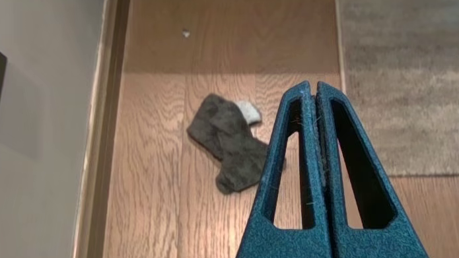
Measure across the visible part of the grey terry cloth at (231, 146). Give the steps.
Actual size ≈ 16.6 cm
Endpoints: (205, 99), (252, 184)
Size in pixels = √((252 − 205)² + (184 − 99)²) = 97 px
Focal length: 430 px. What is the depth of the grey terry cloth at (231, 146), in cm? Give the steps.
Depth = focal length × actual size ÷ size in pixels = 430 × 16.6 ÷ 97 = 73.6 cm
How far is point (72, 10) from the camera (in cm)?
61.4
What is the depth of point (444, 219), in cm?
71.7
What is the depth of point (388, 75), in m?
0.791
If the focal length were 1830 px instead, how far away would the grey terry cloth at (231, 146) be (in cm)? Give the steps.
Depth = focal length × actual size ÷ size in pixels = 1830 × 16.6 ÷ 97 = 313.2 cm
